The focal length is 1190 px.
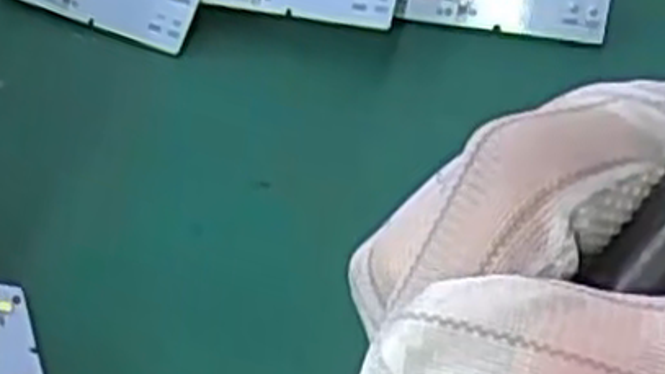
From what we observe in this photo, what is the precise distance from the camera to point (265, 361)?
282mm

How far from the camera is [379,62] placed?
0.344 meters

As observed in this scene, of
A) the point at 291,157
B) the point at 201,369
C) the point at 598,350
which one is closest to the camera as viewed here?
the point at 598,350

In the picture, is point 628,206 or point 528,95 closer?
point 628,206

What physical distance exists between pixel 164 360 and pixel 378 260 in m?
0.100

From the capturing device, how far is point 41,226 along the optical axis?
0.311 m

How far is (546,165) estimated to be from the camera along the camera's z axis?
16.3cm

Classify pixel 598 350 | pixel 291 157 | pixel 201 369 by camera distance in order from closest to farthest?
pixel 598 350
pixel 201 369
pixel 291 157

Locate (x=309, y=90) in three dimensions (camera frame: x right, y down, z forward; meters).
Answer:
(-0.007, -0.028, 0.341)

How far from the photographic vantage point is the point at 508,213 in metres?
0.162

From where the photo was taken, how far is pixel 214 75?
34.7 centimetres

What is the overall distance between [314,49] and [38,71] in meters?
0.083

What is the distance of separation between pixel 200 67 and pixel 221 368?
4.08 inches

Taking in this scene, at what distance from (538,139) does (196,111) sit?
0.188 metres

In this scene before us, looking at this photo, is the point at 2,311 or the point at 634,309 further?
the point at 2,311

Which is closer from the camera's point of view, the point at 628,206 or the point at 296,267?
the point at 628,206

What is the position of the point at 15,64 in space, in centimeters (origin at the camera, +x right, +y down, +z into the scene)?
(-9.5, -3.7, 35.4)

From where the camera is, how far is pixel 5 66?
0.353m

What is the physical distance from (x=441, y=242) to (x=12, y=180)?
18.7 cm

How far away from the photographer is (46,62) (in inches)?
13.96

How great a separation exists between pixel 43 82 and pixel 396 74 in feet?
0.342

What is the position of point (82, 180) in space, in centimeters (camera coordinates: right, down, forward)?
(-6.9, -0.2, 32.5)

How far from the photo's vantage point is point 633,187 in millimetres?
166
